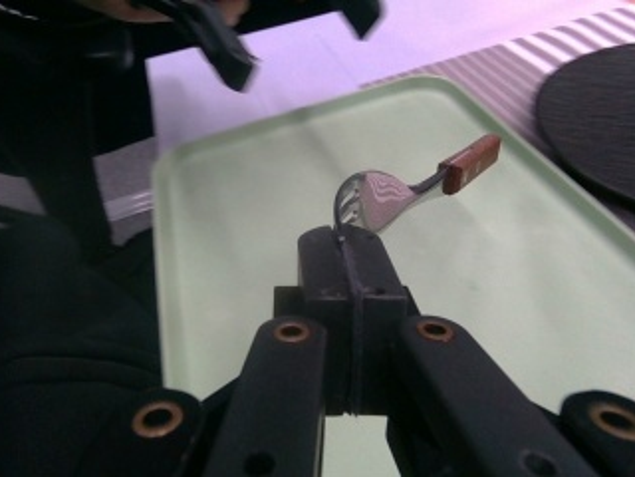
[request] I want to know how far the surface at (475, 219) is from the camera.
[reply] 28.3 cm
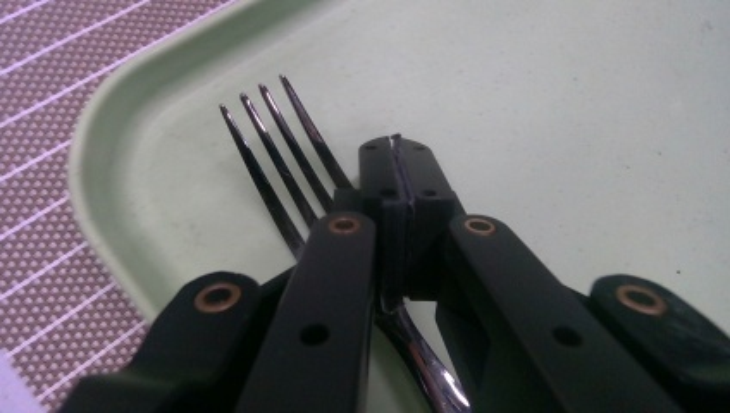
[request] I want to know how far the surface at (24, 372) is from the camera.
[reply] 8.8 cm
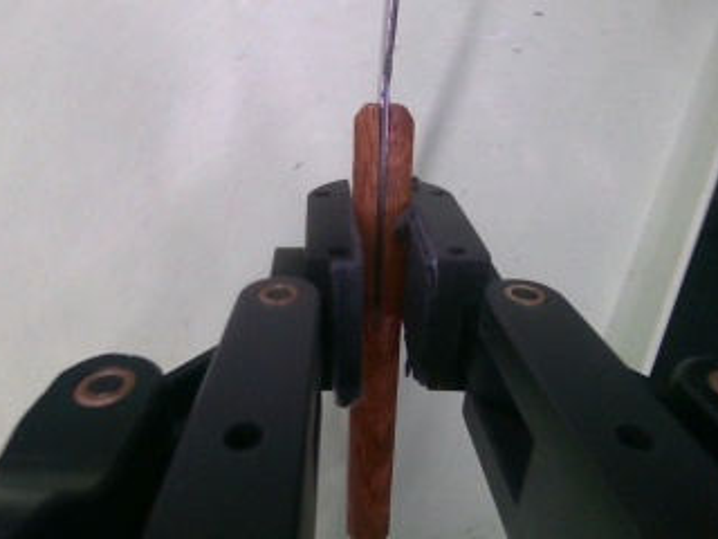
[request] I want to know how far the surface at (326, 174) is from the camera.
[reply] 15.4 cm
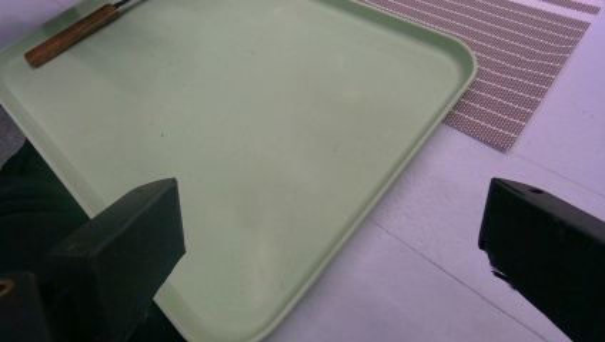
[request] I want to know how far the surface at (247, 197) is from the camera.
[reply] 20.2 cm
